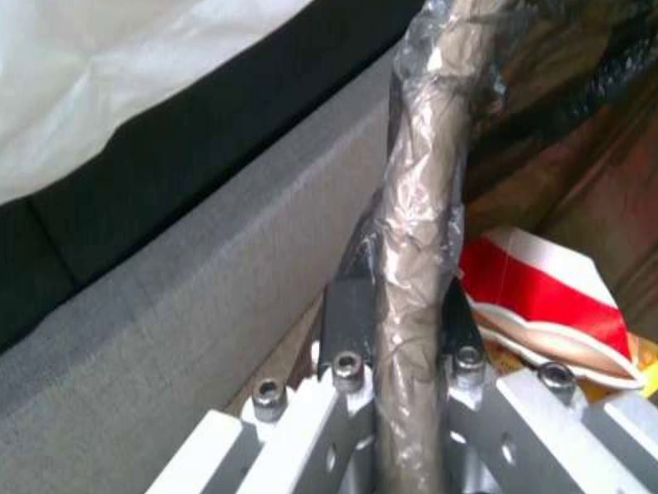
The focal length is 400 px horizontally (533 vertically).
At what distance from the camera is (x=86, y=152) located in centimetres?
25.2

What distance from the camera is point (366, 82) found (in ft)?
1.796

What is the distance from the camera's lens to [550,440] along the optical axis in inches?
2.74

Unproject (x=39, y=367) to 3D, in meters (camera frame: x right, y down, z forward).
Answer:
(-0.218, 0.068, 0.311)

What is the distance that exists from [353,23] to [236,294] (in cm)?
27.3

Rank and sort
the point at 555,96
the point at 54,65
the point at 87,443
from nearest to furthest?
1. the point at 555,96
2. the point at 54,65
3. the point at 87,443

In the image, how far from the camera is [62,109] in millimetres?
225

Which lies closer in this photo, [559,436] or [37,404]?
[559,436]

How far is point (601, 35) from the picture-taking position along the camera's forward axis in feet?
0.490

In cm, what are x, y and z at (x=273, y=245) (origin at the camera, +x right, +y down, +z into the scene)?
(-6.2, -0.1, 45.8)

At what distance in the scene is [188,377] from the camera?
16.39 inches

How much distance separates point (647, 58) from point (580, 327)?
0.108 m

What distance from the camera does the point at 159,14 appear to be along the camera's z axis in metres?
0.238

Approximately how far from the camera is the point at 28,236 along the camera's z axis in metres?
0.285

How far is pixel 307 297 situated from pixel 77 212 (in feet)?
0.951

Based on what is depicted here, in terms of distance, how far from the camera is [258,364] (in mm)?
503

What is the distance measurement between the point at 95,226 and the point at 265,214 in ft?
0.538

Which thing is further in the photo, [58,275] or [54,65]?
[58,275]

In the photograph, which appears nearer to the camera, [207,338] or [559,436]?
[559,436]

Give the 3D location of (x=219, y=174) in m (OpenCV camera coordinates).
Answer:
(-0.107, -0.054, 0.404)

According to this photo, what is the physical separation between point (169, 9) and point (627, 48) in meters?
0.236

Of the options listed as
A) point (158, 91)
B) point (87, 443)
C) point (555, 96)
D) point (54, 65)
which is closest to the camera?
point (555, 96)

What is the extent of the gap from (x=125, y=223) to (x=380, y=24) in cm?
36.7
